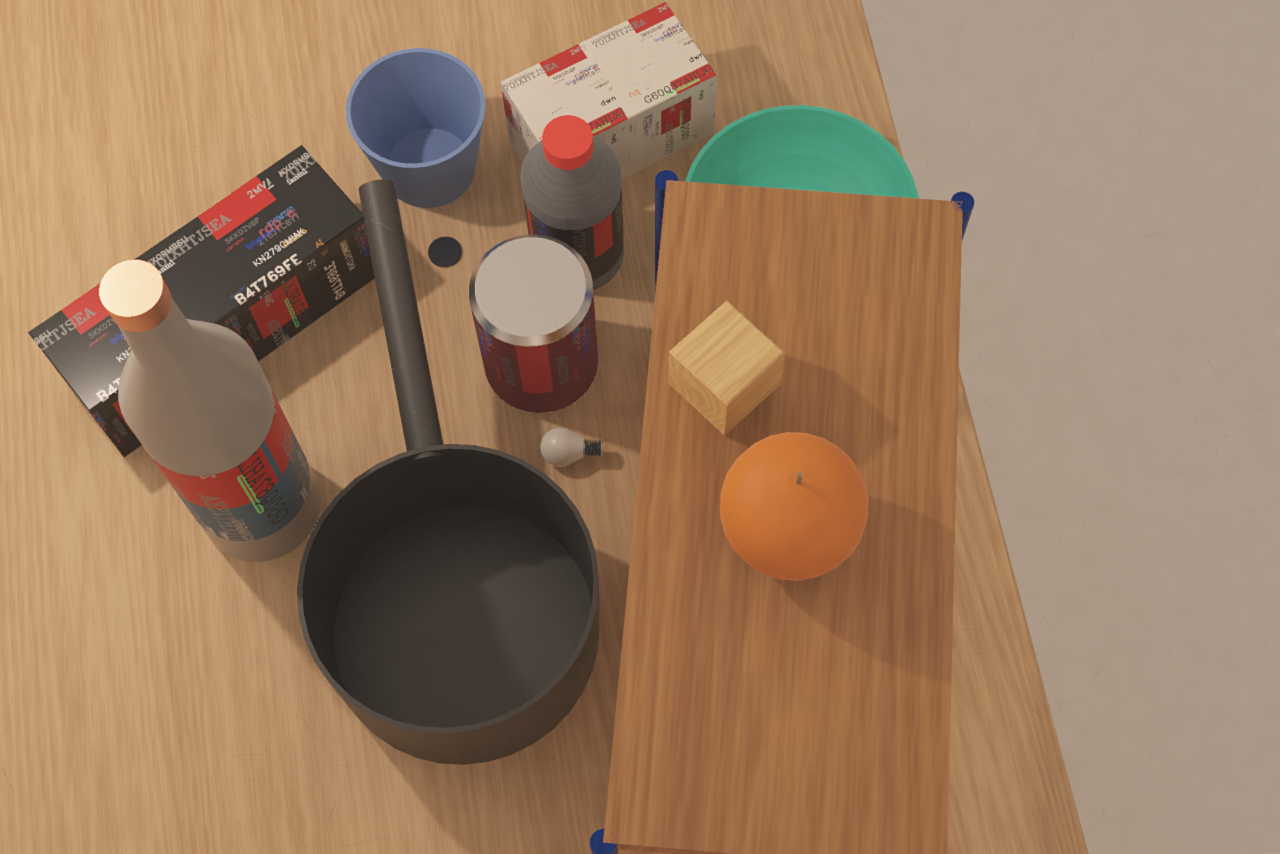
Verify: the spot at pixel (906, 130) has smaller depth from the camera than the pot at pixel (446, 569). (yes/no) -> No
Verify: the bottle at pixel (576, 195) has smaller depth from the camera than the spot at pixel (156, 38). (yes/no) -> Yes
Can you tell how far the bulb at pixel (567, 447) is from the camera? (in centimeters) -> The depth of the bulb at pixel (567, 447) is 112 cm.
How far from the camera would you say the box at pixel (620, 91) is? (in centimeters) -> The estimated depth of the box at pixel (620, 91) from the camera is 116 cm.
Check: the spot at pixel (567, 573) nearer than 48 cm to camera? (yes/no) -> No
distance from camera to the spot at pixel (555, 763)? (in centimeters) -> Relative to the camera, the spot at pixel (555, 763) sits at a depth of 107 cm.
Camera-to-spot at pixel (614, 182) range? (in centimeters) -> Along the camera's viewing axis, the spot at pixel (614, 182) is 110 cm out.
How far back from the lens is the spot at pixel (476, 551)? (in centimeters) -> The spot at pixel (476, 551) is at a depth of 111 cm.
